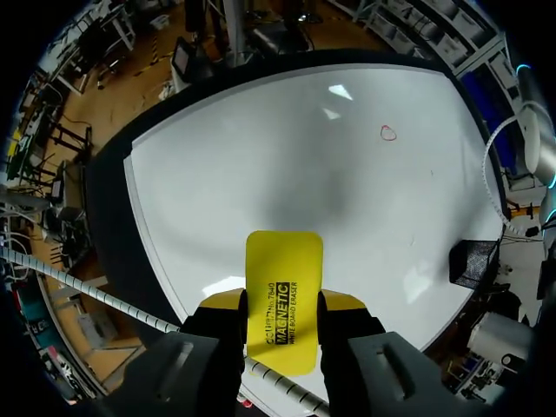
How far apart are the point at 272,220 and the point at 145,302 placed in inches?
8.82

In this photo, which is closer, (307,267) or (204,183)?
(307,267)

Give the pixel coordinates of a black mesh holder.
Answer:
[473, 261]

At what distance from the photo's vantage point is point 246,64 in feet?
0.74

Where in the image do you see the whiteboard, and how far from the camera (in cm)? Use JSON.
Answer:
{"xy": [261, 148], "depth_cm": 21.3}

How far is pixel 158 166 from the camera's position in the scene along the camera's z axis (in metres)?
0.20

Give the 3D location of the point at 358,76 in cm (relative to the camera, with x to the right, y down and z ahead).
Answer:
(13.3, -24.0, 23.6)

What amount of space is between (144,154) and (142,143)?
0.02 m

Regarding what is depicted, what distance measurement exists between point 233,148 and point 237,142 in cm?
1.1

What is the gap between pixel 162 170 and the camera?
0.660ft

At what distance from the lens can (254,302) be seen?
94mm

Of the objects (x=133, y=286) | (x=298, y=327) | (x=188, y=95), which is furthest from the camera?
(x=188, y=95)

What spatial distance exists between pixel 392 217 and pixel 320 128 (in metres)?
0.16

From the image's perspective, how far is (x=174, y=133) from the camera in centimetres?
20.6

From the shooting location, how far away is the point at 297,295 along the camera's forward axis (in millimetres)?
96

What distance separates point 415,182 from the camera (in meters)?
0.23

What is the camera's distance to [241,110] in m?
0.21

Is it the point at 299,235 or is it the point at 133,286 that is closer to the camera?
the point at 299,235

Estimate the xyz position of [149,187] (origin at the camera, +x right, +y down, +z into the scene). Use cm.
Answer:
(-17.9, -3.4, 19.8)

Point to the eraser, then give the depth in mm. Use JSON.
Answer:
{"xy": [284, 269], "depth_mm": 98}
